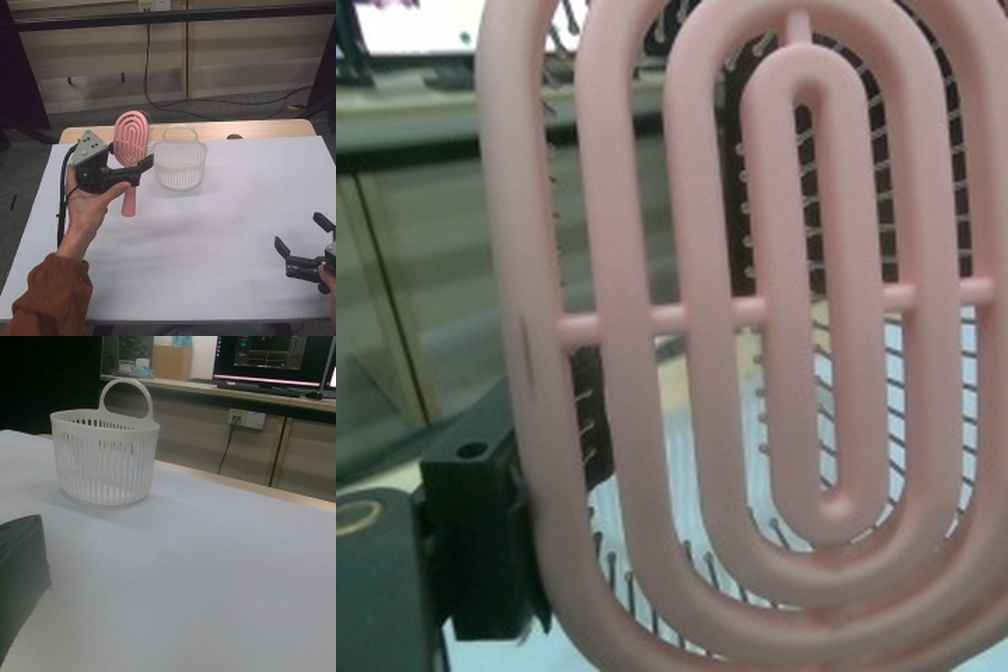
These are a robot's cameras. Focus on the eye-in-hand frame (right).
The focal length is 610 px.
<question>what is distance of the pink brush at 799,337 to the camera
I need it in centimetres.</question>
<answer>6.1 centimetres</answer>
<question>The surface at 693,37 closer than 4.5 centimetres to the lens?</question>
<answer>No</answer>
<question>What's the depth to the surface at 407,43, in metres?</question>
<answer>1.490 metres</answer>
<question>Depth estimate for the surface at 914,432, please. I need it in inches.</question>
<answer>2.5 inches</answer>
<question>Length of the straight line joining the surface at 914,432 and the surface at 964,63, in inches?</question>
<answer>1.6 inches</answer>
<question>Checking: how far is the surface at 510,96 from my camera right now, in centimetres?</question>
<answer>6.5 centimetres</answer>
